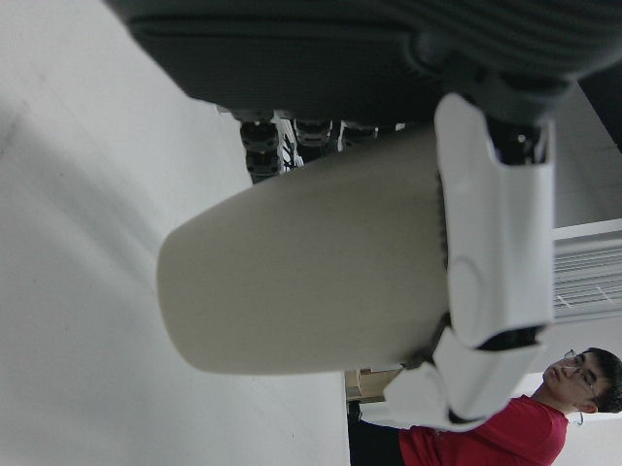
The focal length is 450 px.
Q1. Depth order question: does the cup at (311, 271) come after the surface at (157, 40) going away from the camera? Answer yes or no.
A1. yes

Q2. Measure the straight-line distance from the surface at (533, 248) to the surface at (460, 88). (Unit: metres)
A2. 0.028 metres

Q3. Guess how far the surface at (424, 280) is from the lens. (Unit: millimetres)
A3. 98 millimetres

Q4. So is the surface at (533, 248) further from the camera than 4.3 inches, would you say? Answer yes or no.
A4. no

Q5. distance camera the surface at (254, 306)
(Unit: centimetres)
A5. 11.3 centimetres

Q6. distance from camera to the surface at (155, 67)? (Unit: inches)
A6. 11.0 inches

